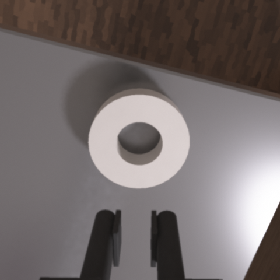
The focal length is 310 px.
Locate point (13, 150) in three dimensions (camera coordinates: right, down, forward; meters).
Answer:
(-0.093, 0.008, 0.233)

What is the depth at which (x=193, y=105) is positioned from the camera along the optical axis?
222 mm

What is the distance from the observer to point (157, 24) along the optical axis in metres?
0.85

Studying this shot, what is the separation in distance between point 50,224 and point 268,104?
195mm

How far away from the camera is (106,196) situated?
249 millimetres

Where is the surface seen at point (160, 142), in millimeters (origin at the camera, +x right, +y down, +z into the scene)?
(15, 2, 225)

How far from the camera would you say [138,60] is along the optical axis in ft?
0.73

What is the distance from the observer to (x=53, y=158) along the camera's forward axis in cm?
23.6

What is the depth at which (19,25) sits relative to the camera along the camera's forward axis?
0.84 metres

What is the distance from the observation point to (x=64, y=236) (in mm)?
263

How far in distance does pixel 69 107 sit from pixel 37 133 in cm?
3.2

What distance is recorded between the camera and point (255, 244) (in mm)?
269

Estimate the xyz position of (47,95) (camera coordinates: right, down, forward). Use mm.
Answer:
(-64, -31, 219)

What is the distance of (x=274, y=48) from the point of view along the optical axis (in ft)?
2.86
